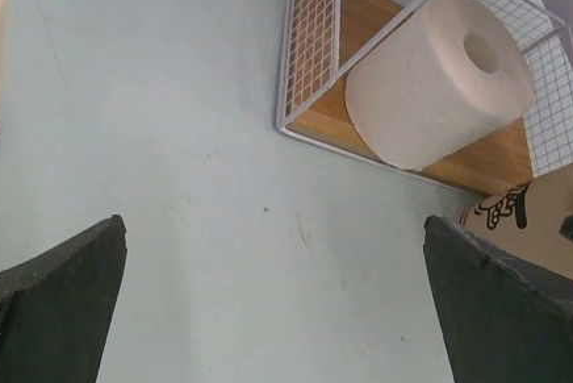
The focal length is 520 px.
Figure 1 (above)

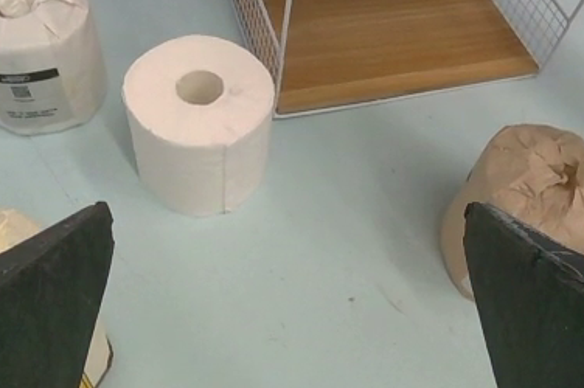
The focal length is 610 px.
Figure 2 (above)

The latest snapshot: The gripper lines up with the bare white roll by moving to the left.
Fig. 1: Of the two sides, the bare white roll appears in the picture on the right.
